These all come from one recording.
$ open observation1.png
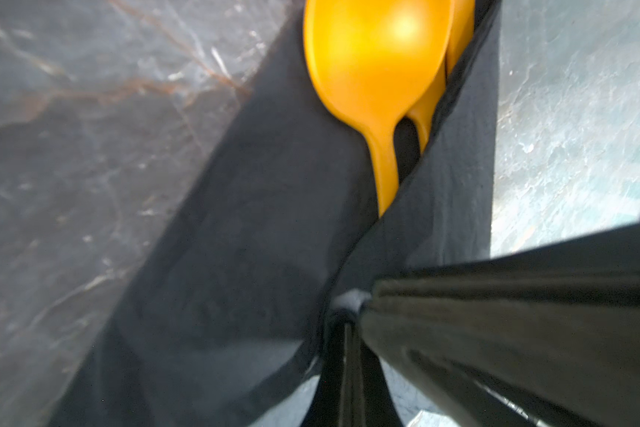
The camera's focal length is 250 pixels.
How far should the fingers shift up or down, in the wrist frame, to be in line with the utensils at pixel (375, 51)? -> up 9.0 centimetres
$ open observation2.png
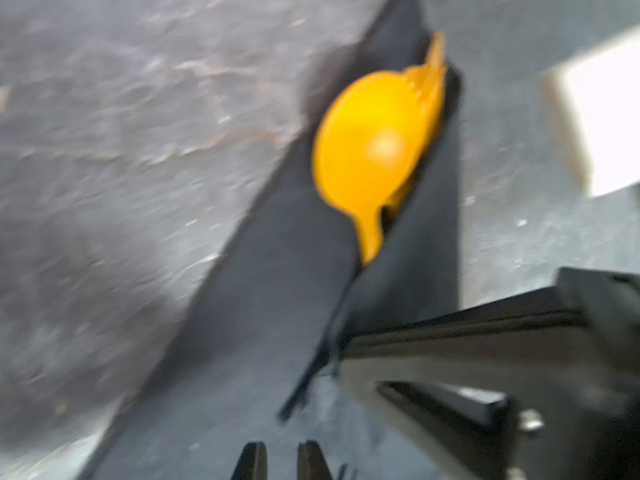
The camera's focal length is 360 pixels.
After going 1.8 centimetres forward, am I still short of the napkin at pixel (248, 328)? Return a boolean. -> true
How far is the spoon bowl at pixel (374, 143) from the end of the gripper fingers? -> 9.7 centimetres
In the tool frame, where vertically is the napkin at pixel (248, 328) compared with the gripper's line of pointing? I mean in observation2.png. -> up 1.1 centimetres
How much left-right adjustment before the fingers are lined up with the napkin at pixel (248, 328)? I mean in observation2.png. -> left 0.9 centimetres
